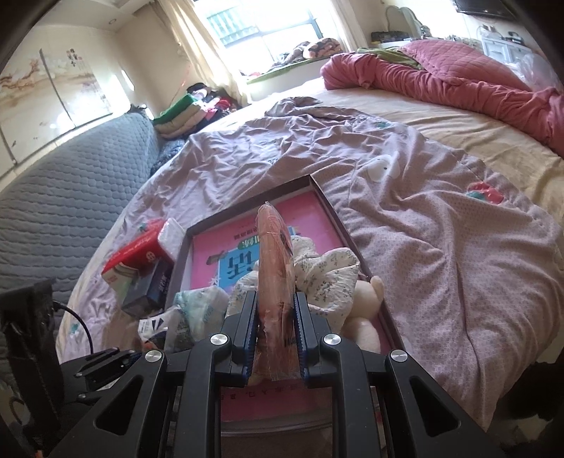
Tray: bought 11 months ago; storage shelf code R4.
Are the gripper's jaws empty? No, they are holding a long, reddish-brown packaged item.
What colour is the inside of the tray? Pink
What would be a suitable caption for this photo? A robot gripper holds a long packaged item above a tray of assorted things on a bed.
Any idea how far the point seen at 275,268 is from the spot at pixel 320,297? They're about 1.5 inches apart.
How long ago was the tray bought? 11 months ago
